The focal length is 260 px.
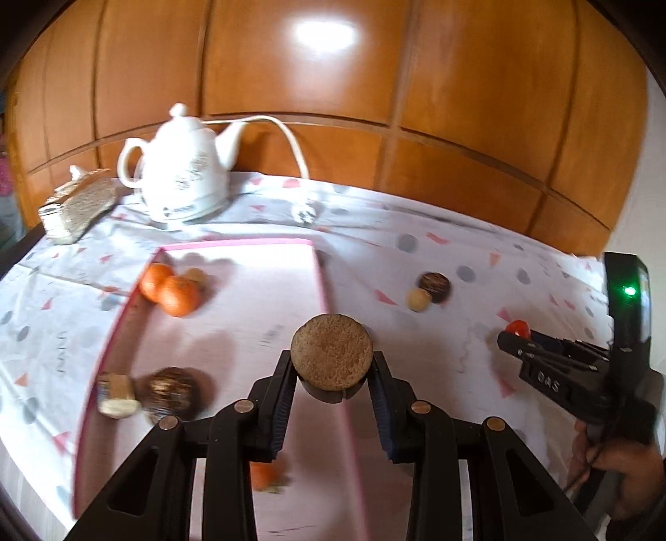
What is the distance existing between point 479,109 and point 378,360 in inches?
19.44

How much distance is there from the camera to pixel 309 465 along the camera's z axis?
0.14 metres

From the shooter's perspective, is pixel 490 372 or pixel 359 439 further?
pixel 490 372

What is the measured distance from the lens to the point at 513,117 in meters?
0.32

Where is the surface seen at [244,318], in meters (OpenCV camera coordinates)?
(-0.078, 0.026, 0.222)

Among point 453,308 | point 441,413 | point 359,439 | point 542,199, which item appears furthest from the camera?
point 542,199

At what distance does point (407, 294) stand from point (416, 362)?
0.09m

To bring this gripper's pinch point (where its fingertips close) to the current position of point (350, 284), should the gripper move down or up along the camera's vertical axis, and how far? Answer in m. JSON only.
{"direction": "up", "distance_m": 0.041}

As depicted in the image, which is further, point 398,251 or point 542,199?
point 542,199

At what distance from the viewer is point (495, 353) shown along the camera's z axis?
235mm

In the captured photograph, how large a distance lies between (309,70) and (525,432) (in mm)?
581

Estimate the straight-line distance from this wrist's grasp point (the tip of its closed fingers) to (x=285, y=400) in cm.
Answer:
4.7

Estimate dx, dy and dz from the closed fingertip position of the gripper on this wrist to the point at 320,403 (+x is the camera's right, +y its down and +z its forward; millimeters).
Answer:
(-7, 47, 42)

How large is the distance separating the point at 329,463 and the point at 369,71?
522mm

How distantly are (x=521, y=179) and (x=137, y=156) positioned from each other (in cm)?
88.1

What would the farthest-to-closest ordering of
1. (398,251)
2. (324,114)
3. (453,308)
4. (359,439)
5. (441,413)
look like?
(324,114) → (398,251) → (453,308) → (359,439) → (441,413)

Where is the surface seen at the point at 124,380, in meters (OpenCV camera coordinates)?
(-0.149, 0.065, 0.131)

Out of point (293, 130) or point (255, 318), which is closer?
point (255, 318)

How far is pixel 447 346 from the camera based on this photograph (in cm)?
23.5

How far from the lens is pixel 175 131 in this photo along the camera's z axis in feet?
0.89

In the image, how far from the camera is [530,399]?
0.623ft

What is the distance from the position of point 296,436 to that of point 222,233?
0.27 metres

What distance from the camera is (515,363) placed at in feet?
0.74

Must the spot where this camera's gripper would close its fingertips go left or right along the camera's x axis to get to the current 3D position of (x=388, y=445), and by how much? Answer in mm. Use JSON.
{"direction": "right", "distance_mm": 18}

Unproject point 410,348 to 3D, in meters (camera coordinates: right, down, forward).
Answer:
(0.074, 0.055, 0.225)

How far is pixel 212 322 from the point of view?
214mm

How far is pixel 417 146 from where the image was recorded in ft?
1.32
